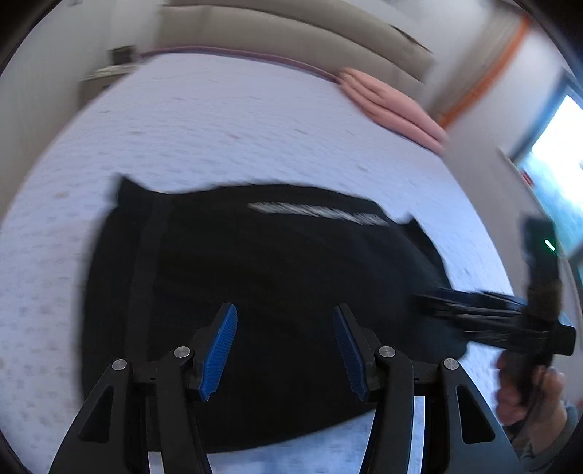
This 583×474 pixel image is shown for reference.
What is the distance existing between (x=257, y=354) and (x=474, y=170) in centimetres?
213.7

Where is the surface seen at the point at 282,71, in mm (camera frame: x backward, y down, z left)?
(-938, -937, 27)

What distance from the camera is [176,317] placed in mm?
221

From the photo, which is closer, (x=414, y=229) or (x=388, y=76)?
(x=414, y=229)

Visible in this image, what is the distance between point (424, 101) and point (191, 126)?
2.130m

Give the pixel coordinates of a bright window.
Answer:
[557,153]

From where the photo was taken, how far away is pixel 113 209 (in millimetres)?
266

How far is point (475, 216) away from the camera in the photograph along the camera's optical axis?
830 millimetres

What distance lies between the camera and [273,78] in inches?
32.16

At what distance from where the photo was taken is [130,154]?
334 mm

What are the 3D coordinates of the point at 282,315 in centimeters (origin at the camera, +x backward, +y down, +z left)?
(-26.2, 8.2, 0.6)

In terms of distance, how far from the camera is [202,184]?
352mm

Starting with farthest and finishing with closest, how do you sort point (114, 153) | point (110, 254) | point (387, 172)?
point (387, 172) → point (114, 153) → point (110, 254)

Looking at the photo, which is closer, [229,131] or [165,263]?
[165,263]

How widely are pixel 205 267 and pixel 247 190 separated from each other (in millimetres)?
160

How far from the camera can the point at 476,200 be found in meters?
1.366

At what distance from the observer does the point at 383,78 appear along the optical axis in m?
1.178

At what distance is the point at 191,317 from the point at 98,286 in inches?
5.24
